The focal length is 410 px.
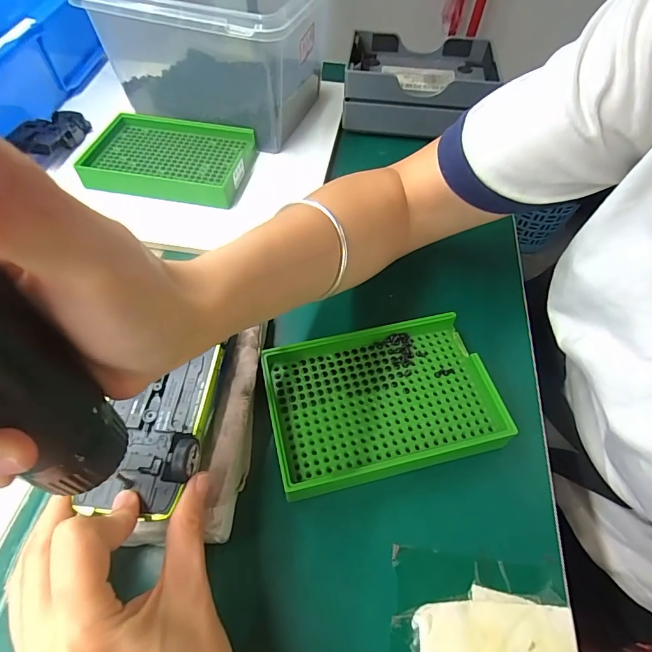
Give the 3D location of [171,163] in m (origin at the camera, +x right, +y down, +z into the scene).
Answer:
(-0.143, -0.150, 0.382)

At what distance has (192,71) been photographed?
1.559ft

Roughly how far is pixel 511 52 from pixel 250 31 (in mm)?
828

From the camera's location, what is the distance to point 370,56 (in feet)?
1.530

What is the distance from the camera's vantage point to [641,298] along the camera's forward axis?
0.708 feet

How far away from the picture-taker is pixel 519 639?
20.1 centimetres

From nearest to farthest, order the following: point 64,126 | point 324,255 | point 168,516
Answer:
point 168,516 < point 324,255 < point 64,126

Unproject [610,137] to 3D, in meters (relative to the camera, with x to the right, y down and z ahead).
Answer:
(0.141, -0.094, 0.206)

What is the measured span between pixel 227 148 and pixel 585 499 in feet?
1.490

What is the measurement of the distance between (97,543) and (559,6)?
1.151 m

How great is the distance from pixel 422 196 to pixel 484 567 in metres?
0.219

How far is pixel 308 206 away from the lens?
0.756 feet

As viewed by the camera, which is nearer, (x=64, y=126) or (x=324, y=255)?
(x=324, y=255)

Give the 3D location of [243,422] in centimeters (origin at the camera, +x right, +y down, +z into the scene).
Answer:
(-4.6, 5.4, 23.2)

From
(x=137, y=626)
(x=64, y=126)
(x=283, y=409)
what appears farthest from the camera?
(x=64, y=126)

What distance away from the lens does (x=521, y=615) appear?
20.8 cm

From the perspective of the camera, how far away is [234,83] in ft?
1.588

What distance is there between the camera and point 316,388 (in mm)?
264

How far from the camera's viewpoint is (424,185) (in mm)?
266

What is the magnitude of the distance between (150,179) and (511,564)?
38.2cm

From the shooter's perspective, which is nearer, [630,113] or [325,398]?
[630,113]

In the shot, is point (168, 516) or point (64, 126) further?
point (64, 126)

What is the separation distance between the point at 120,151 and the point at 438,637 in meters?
0.445
